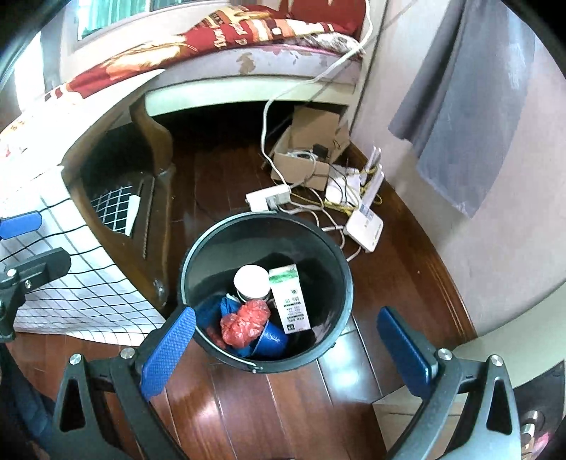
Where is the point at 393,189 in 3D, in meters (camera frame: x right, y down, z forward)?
(0.398, -0.199, 0.711)

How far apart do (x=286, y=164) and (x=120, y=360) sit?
2.346 ft

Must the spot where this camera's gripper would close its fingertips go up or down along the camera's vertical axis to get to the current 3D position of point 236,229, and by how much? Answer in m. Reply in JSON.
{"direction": "up", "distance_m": 0.061}

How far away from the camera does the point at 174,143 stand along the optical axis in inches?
35.22

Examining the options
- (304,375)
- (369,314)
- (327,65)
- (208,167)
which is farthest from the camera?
(208,167)

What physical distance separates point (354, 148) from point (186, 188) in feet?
2.383

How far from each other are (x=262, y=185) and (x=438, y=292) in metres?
0.700

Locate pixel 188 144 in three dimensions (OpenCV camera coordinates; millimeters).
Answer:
(-469, -482, 892)

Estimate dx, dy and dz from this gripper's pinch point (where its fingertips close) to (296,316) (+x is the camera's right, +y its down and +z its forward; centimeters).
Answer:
(2.1, 10.3, 27.3)

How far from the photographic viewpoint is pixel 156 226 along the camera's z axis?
49.2cm

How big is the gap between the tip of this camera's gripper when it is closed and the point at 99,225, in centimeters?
24.9

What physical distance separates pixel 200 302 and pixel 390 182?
73.8 centimetres

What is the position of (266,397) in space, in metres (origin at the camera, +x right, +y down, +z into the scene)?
(-0.040, 0.331, 0.381)

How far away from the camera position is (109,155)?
55.8cm

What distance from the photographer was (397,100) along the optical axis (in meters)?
0.553

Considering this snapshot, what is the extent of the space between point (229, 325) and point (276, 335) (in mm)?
91

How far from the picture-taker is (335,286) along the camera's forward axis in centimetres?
32.3

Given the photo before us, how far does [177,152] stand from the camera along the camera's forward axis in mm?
847

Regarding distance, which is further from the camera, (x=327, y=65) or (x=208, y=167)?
(x=208, y=167)

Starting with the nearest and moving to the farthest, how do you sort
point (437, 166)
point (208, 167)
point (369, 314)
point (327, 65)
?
point (437, 166), point (369, 314), point (327, 65), point (208, 167)

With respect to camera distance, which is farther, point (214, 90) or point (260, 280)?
point (214, 90)

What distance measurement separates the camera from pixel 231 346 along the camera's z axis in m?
0.373

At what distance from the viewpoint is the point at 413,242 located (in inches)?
25.00

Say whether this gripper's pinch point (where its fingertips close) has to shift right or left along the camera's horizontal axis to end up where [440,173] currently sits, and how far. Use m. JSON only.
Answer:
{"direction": "right", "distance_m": 0.302}

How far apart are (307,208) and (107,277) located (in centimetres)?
58.9

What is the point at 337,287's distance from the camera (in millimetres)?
313

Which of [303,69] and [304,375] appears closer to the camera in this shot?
[304,375]
